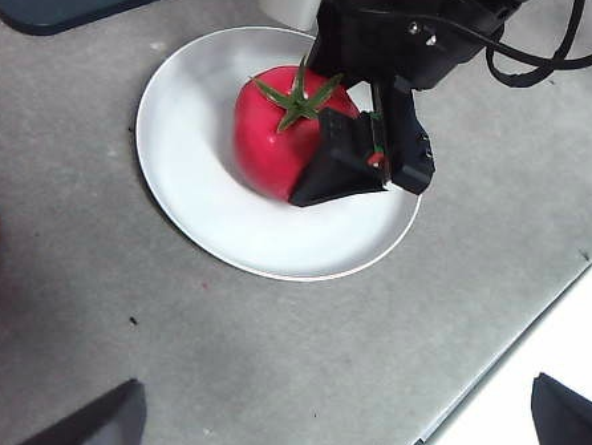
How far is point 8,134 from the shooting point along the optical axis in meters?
0.358

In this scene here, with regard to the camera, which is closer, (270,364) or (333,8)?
(333,8)

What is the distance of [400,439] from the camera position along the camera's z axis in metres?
0.340

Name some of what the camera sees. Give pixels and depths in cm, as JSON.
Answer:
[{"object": "plate", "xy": [199, 207], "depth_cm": 36.4}]

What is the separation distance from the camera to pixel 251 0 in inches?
17.79

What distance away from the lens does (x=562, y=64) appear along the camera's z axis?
0.302m

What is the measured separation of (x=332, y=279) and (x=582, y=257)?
199 millimetres

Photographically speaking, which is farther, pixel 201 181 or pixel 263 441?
pixel 201 181

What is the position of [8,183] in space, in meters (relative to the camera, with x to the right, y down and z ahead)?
(-0.157, -0.021, 0.346)

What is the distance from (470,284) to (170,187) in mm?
204

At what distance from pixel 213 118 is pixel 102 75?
0.235 ft

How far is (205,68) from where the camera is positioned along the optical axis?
40.5 cm

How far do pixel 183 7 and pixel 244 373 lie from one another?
257 millimetres

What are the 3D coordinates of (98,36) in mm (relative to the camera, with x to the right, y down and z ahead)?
(-125, -119, 403)

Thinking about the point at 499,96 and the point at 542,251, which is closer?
the point at 542,251

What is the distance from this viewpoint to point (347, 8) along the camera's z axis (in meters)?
0.293

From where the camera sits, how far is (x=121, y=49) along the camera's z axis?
1.323 feet

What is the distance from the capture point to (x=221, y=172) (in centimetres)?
38.0
